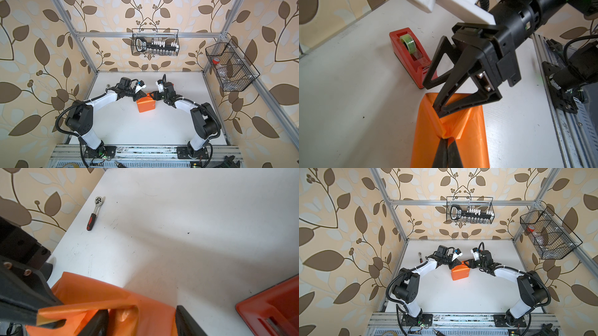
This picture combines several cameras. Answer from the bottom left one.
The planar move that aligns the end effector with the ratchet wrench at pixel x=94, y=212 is 18 cm left and 0 cm up.
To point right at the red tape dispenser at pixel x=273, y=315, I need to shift 11 cm right and 0 cm down.
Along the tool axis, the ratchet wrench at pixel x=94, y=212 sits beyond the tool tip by 40 cm.
